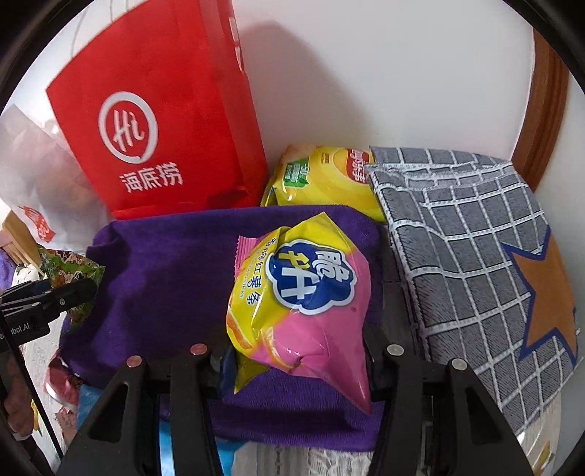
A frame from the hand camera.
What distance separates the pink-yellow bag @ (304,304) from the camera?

roughly 78 mm

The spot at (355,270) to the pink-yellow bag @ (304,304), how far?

roughly 29 mm

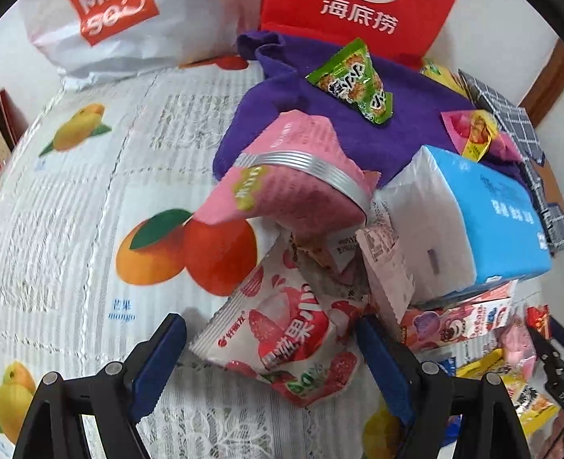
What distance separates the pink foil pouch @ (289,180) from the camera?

roughly 95 mm

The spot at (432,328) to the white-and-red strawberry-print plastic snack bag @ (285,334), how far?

roughly 82 mm

